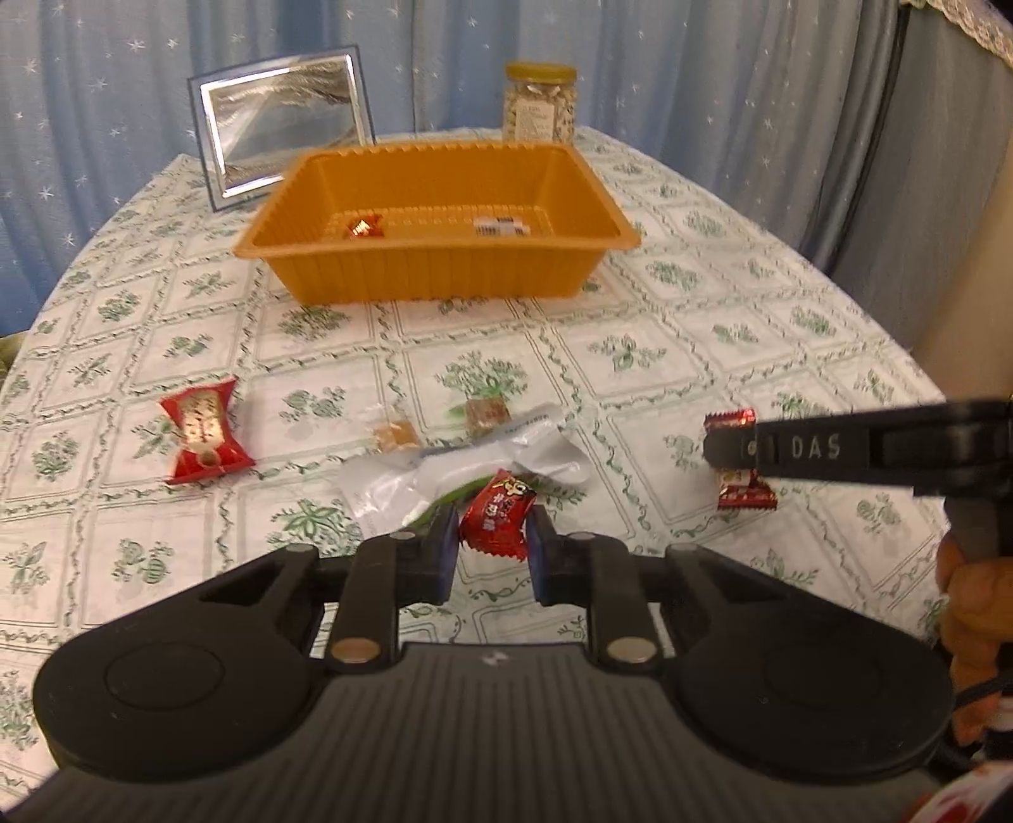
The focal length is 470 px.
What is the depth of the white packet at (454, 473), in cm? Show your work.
Physical size ≈ 10.8 cm
Endpoints: (348, 503), (569, 442)
Apparent size = √((569 - 348)² + (503 - 442)²) = 229 px
Depth = focal length · physical size / apparent size = 470 · 10.8 / 229 = 22.2 cm
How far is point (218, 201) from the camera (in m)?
0.43
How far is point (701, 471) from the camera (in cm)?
23.6
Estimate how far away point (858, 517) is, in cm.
21.0
